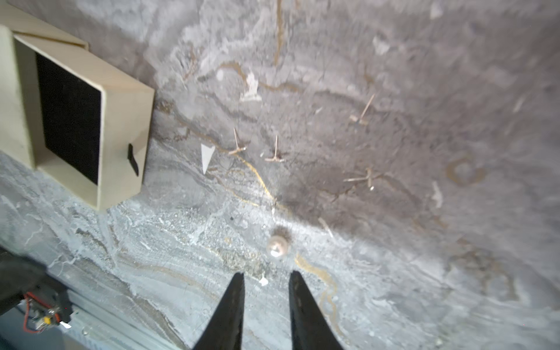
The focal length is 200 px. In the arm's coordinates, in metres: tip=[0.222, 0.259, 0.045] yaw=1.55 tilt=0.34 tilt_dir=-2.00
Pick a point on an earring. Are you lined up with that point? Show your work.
Earring: pixel (277, 245)
Going straight down, the gripper lands at: (286, 239)
Gap right in the image ≈ -0.005 m
Gap up in the image ≈ -0.006 m
Image right, in the arm's axes = (cos(yaw), sin(yaw)) = (cos(1.55), sin(1.55)) = (0.021, 1.000)
Image up, in the arm's axes = (-sin(yaw), cos(yaw)) = (-1.000, 0.021)
Move = gap right × image right + gap up × image up = -0.005 × (0.021, 1.000) + (-0.006) × (-1.000, 0.021) = (0.006, -0.005) m
Target = tip + move = (0.222, 0.259) + (0.006, -0.005) = (0.228, 0.254) m
Distance to move = √(0.006² + (-0.005)²) = 0.008 m
Lined up (within 0.02 m)? 0.008 < 0.02, so yes
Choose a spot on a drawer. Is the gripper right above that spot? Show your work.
Drawer: pixel (124, 136)
Going straight down, the gripper lands at: (286, 239)
Gap right in the image ≈ -0.092 m
Gap up in the image ≈ 0.060 m
Image right, in the arm's axes = (cos(yaw), sin(yaw)) = (cos(1.55), sin(1.55)) = (0.021, 1.000)
Image up, in the arm's axes = (-sin(yaw), cos(yaw)) = (-1.000, 0.021)
Move = gap right × image right + gap up × image up = -0.092 × (0.021, 1.000) + 0.060 × (-1.000, 0.021) = (-0.062, -0.091) m
Target = tip + move = (0.222, 0.259) + (-0.062, -0.091) = (0.160, 0.168) m
Distance to move = √((-0.062)² + (-0.091)²) = 0.110 m
Lined up (within 0.02 m)? 0.110 ≥ 0.02, so no
